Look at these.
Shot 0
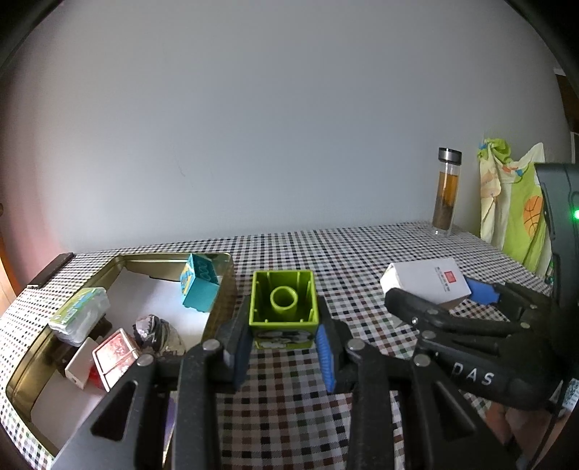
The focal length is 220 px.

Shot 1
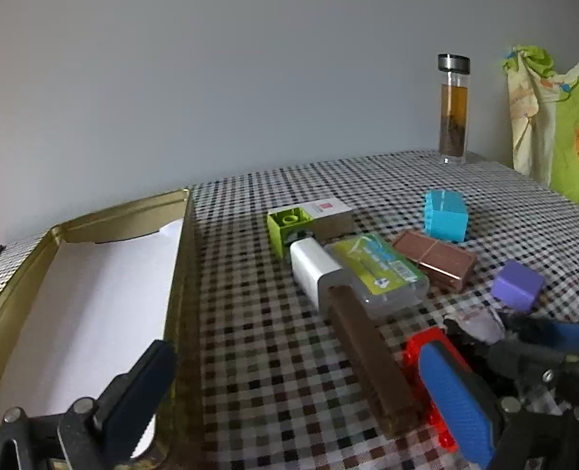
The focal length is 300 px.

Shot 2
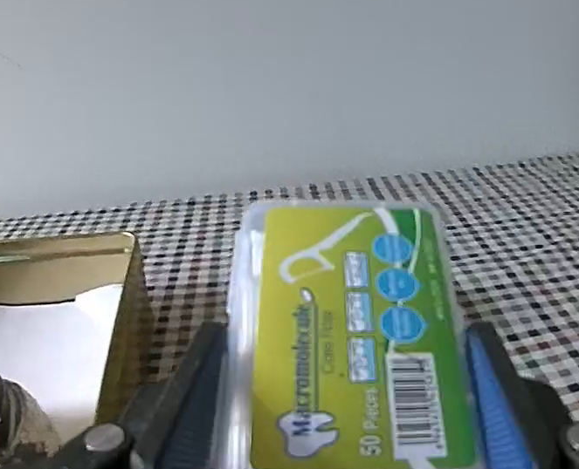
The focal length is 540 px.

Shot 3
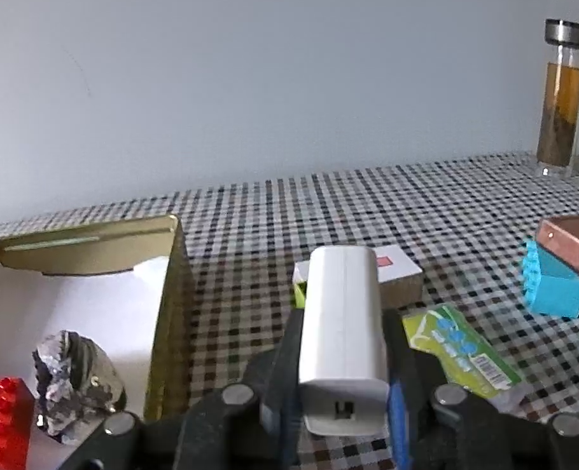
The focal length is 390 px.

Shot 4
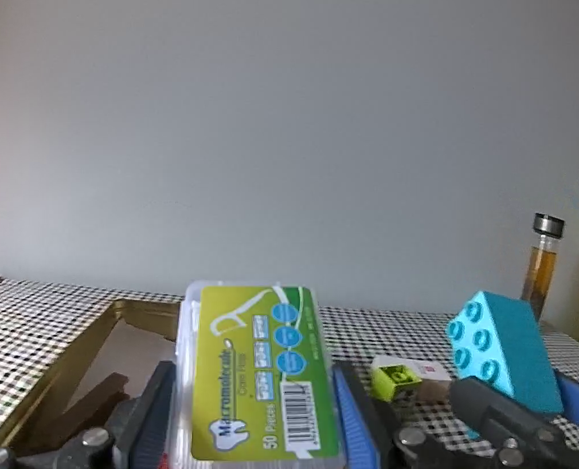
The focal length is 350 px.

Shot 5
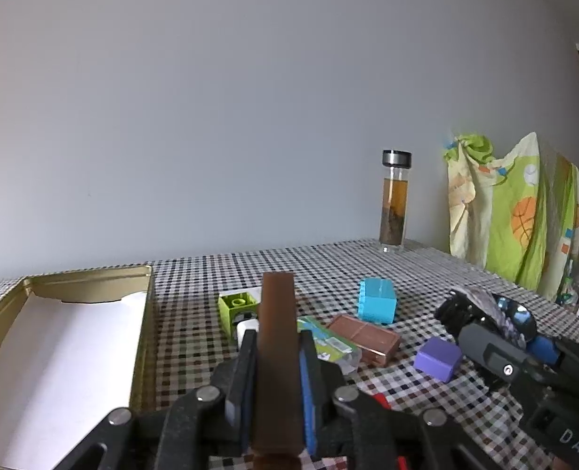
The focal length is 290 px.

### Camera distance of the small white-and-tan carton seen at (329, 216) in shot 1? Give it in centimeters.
27.8

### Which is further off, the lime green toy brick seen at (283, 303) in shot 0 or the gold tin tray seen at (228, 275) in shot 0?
gold tin tray

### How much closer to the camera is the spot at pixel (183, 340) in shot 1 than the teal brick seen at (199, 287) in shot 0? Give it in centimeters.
6.9

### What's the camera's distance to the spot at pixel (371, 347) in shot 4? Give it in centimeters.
41.3

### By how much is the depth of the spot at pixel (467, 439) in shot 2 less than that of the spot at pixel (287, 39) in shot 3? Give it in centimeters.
31.0

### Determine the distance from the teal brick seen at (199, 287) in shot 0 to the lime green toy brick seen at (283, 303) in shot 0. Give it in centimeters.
13.9

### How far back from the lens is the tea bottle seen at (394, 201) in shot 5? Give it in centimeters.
57.3

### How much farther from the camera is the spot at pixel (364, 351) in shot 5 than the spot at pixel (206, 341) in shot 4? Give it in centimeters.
12.6

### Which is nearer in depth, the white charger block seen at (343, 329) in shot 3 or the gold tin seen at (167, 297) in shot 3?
white charger block

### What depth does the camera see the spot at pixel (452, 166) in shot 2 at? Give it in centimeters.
52.6

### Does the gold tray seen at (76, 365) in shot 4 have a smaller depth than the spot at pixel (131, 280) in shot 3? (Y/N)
Y.

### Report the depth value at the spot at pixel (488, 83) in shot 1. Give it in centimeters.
51.7

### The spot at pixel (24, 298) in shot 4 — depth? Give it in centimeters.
38.9

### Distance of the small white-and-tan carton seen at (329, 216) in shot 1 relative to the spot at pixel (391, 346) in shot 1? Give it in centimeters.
14.3

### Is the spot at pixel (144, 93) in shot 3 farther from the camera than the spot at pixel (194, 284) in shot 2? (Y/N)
Y.

